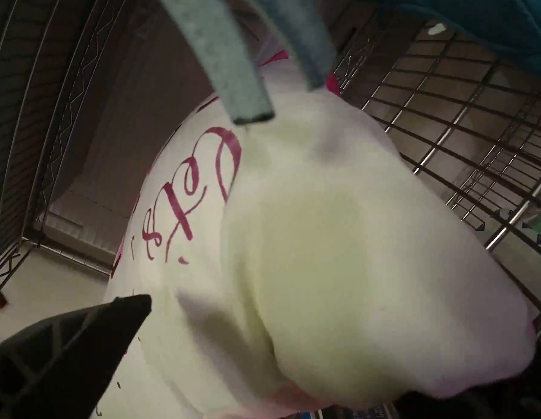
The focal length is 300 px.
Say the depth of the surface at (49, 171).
0.466 meters

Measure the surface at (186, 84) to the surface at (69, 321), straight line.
0.585 meters

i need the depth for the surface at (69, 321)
0.073 meters

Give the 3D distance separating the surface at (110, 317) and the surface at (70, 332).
0.015 meters

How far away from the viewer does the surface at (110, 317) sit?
0.085 meters

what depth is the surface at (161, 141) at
0.618 meters

